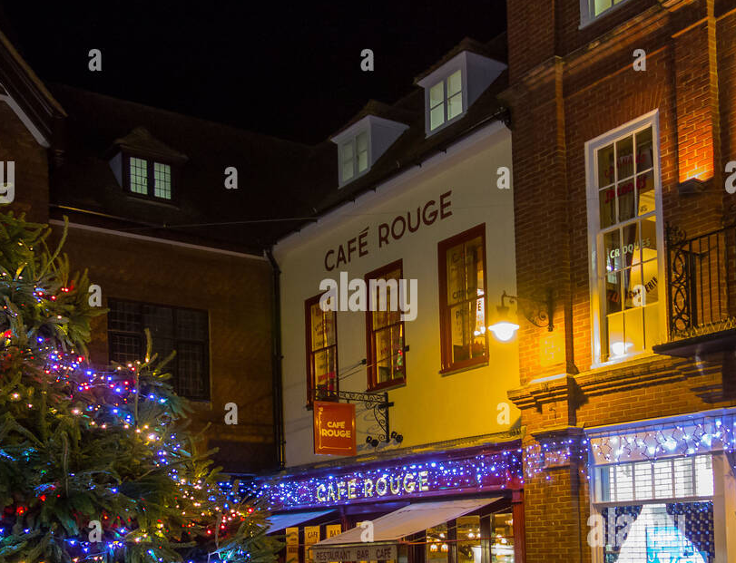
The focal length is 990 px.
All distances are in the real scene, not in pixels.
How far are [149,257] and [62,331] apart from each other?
524 inches

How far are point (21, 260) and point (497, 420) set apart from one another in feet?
29.0

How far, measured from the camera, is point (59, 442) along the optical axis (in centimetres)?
540

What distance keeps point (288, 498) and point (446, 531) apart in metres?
4.90

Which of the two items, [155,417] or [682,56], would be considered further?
[682,56]

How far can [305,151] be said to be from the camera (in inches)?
986

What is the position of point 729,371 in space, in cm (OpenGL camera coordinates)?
(389, -97, -1062)

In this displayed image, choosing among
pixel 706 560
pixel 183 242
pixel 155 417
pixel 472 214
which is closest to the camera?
pixel 155 417

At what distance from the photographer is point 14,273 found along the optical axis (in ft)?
21.1

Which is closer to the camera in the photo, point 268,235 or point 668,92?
point 668,92

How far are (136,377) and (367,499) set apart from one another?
10.4 m

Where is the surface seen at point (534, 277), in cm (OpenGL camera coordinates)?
(223, 5, -1328)

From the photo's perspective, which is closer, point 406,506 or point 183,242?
point 406,506

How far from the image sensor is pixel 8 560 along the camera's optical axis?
5.15 metres

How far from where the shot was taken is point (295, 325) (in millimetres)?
19873

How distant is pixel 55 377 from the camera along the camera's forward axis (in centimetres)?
610

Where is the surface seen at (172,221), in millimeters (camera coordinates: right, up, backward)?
(-3948, 1204, -20123)

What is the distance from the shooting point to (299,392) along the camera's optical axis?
1948cm

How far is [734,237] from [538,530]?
4504 millimetres

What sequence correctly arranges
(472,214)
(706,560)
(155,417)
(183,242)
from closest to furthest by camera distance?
1. (155,417)
2. (706,560)
3. (472,214)
4. (183,242)

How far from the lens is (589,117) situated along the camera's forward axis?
13.0 meters

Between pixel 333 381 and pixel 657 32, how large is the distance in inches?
348

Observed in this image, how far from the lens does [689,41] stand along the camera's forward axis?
11524 millimetres
